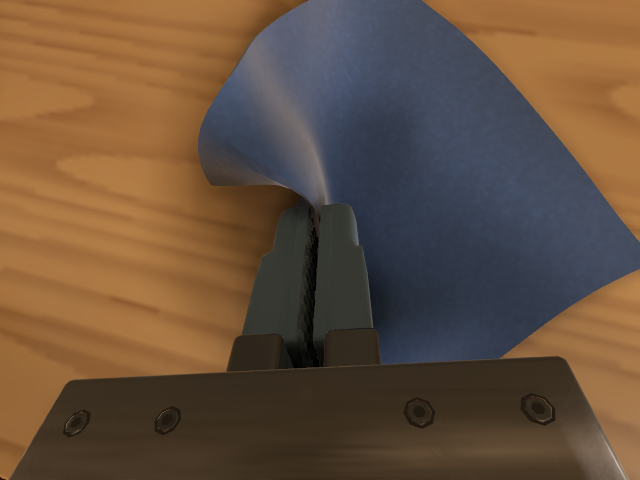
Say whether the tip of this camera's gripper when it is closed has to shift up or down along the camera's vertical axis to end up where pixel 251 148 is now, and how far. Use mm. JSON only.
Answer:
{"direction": "up", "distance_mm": 29}

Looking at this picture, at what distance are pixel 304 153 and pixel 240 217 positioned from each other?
0.049 m

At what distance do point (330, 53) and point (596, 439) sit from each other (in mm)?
142

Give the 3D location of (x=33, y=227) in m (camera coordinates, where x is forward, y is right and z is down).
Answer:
(0.166, -0.132, -0.006)

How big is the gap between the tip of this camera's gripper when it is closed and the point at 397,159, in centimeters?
4.8

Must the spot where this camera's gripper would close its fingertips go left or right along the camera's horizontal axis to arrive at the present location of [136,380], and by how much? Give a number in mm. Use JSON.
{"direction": "left", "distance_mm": 37}

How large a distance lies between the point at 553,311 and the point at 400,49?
118 mm

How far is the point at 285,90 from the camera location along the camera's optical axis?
128 mm

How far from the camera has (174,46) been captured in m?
0.166

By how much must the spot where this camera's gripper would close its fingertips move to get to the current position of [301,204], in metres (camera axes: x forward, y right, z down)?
(0.013, -0.009, -0.017)

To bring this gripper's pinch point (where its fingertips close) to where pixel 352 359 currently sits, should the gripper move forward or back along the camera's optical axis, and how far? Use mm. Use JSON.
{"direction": "back", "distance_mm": 59}

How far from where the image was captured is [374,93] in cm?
14.9

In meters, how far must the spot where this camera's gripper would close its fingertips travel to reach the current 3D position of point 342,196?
0.026

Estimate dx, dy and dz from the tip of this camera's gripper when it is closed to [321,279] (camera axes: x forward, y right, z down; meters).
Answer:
(-0.038, -0.001, 0.008)

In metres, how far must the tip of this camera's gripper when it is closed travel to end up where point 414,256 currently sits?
0.037

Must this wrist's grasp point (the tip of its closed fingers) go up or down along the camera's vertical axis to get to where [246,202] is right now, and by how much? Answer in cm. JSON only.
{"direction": "up", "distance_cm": 1.8}

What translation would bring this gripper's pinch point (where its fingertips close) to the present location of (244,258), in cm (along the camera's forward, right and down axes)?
(1.9, -3.3, 0.5)

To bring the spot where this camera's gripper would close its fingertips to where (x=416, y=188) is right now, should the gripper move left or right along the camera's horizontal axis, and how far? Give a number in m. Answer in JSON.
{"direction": "right", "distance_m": 0.037}

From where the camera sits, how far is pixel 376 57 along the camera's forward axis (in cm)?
15.0

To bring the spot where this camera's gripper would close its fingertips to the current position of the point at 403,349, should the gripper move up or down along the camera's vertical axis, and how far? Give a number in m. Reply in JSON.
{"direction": "down", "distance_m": 0.036}
